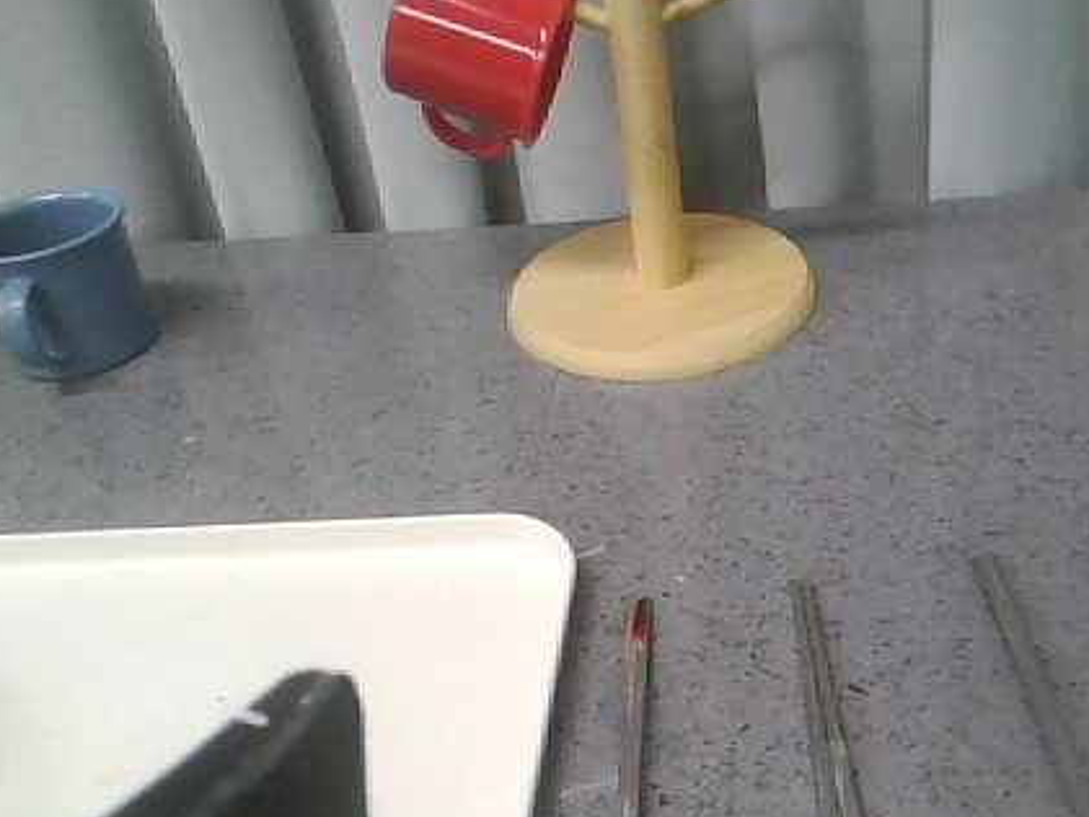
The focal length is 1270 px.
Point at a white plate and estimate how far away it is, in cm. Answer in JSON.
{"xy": [78, 655], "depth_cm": 43.1}
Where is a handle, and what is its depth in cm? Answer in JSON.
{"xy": [14, 303], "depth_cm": 55.5}
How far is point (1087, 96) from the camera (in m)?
0.672
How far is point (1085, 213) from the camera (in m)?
0.662
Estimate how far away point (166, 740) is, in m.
0.398
